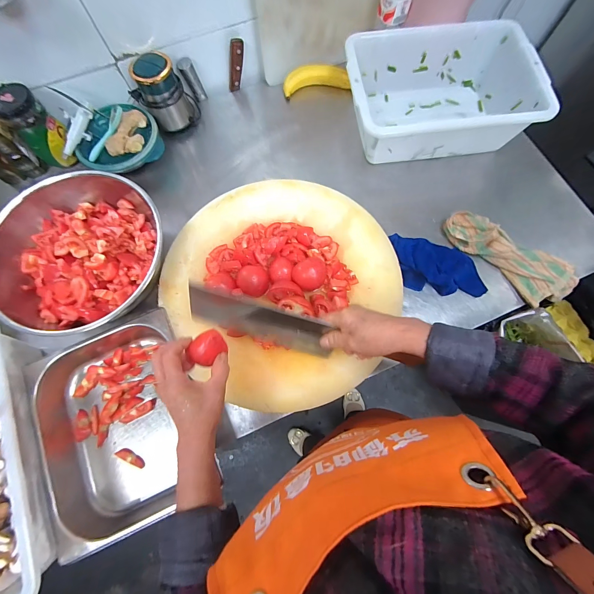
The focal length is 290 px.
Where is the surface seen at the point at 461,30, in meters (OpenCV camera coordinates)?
(0.370, -0.598, 0.656)

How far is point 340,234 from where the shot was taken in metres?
0.579

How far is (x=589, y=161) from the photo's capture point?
1135 millimetres

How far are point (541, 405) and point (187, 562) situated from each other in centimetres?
40.3

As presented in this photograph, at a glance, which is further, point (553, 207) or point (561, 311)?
point (561, 311)

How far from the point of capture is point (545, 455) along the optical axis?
0.202m

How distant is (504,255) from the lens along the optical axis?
1.945ft

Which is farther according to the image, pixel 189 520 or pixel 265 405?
pixel 265 405

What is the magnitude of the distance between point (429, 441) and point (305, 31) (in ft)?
2.863

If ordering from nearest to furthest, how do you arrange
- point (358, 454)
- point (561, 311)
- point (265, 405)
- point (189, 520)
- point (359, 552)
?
point (359, 552) → point (358, 454) → point (189, 520) → point (265, 405) → point (561, 311)

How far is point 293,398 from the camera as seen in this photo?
0.501 meters

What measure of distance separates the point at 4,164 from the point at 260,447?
1.176m

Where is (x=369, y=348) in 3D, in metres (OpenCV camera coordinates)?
(0.091, 0.064, 0.365)

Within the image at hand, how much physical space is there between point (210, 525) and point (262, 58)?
0.929m

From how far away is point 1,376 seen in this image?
1.534ft

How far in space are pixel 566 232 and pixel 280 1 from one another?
79.5 centimetres

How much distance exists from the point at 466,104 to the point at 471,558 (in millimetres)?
913

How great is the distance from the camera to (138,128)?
66.4 cm

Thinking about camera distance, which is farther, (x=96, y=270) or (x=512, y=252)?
(x=512, y=252)

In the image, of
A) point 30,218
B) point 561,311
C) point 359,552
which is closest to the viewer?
point 359,552

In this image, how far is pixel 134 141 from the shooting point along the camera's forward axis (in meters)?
0.630

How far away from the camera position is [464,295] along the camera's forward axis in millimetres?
596

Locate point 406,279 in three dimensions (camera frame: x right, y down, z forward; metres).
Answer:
(0.224, -0.036, 0.599)
